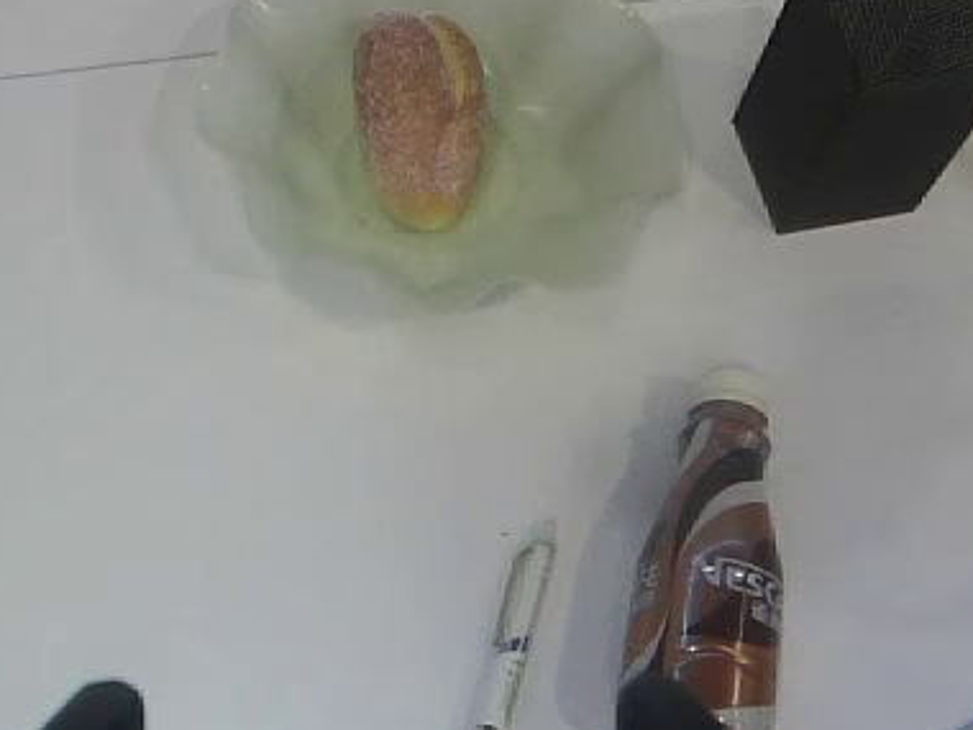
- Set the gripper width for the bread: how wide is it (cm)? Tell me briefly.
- Approximately 5.6 cm.
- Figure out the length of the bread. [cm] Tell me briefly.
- I make the bread about 9.7 cm.
